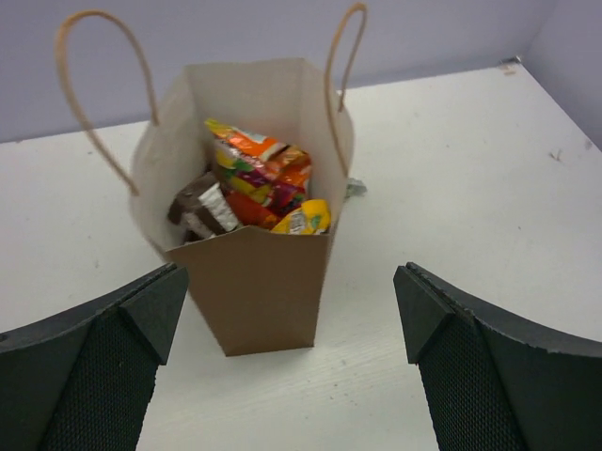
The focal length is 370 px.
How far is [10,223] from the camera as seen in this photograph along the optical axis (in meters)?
0.537

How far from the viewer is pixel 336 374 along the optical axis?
0.454 meters

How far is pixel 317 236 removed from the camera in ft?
0.785

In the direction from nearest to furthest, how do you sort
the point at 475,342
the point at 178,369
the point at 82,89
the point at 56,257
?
the point at 475,342 → the point at 178,369 → the point at 56,257 → the point at 82,89

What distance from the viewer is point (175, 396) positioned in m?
0.433

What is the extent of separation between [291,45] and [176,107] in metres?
0.384

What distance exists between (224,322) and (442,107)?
0.605 metres

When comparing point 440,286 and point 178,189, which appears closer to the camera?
point 440,286

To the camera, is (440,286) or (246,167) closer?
(440,286)

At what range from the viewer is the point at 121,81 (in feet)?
1.943

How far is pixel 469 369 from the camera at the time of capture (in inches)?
3.45

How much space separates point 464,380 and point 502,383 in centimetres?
1.7

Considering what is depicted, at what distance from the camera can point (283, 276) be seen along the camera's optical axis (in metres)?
0.282

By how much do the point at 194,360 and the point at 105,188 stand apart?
0.315m

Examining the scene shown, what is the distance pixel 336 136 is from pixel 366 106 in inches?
17.29

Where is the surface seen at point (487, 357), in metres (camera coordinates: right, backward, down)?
(0.040, -0.080, 0.028)

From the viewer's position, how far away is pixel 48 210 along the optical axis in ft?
1.807

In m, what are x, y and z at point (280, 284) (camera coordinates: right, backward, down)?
(-0.021, -0.294, 0.045)

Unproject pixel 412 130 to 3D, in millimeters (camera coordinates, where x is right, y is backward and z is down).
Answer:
(197, -682, -183)

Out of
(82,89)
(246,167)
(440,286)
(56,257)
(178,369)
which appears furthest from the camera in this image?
(82,89)

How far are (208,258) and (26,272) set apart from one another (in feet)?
1.341

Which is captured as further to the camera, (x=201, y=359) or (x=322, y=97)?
(x=201, y=359)

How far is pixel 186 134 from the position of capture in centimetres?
35.7
